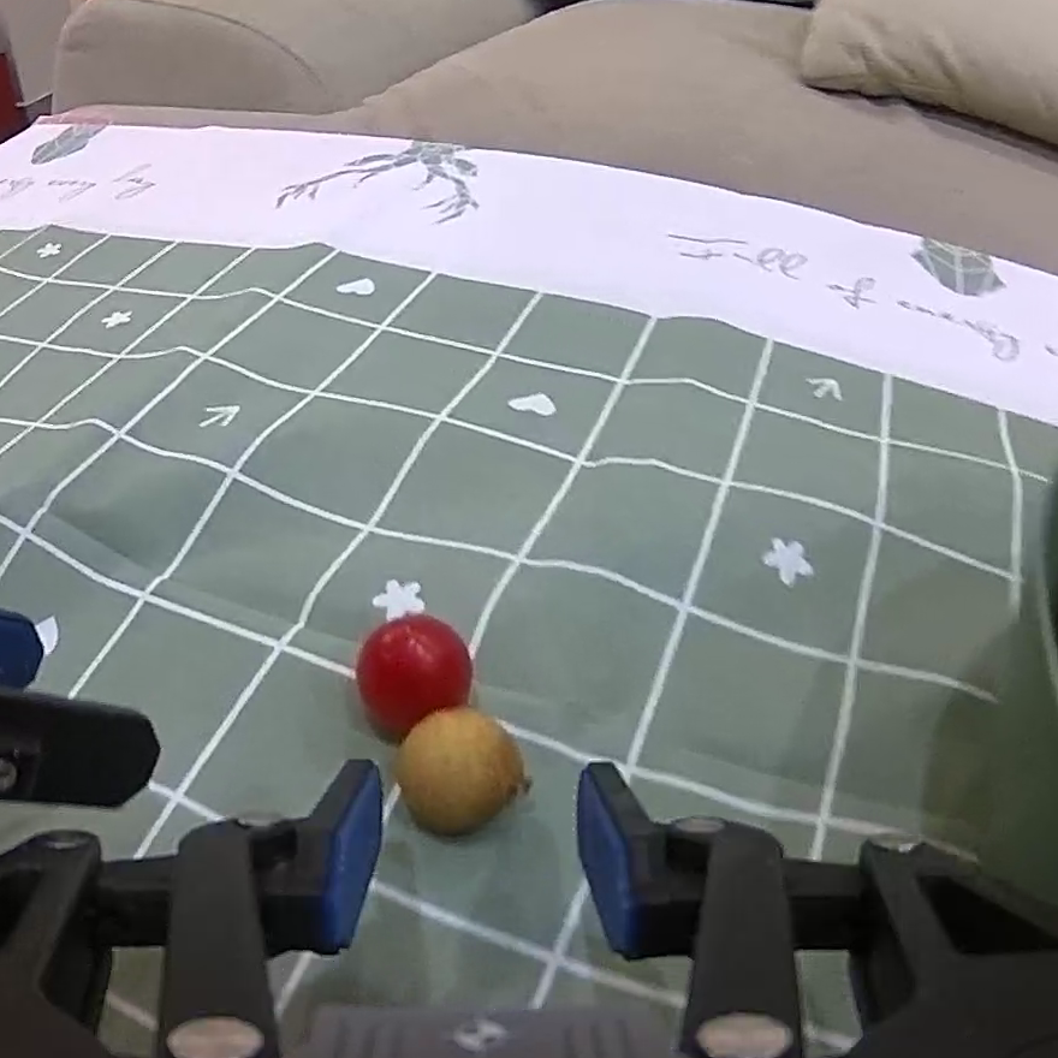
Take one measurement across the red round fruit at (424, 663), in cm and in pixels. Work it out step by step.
Physical size ≈ 2.6 cm
Endpoints: (361, 697), (463, 643)
Apparent size = √((463 − 361)² + (697 − 643)²) = 115 px
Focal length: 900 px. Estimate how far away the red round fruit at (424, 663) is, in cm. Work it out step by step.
Depth = focal length × physical size / apparent size = 900 × 2.6 / 115 = 20.3 cm
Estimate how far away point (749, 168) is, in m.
0.456
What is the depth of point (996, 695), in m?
0.209
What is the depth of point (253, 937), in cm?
7.2
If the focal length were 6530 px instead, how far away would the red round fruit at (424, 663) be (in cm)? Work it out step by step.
Depth = focal length × physical size / apparent size = 6530 × 2.6 / 115 = 147.6 cm
